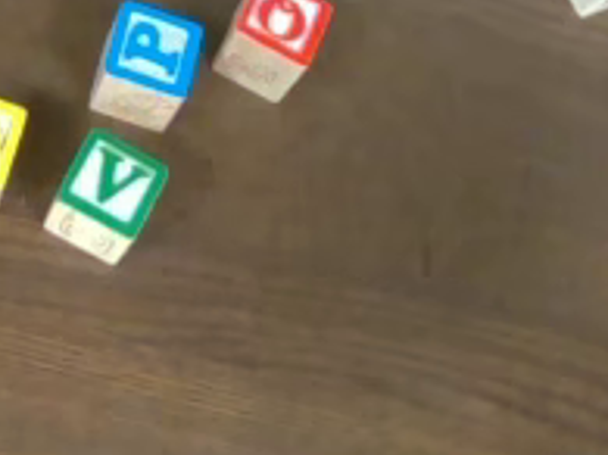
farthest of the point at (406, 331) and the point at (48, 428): The point at (406, 331).
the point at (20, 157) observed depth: 14.1 in.
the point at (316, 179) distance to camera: 15.8 in.
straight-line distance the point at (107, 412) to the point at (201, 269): 2.5 in.
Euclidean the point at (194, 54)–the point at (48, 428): 5.5 in.
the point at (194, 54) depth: 14.3 in.
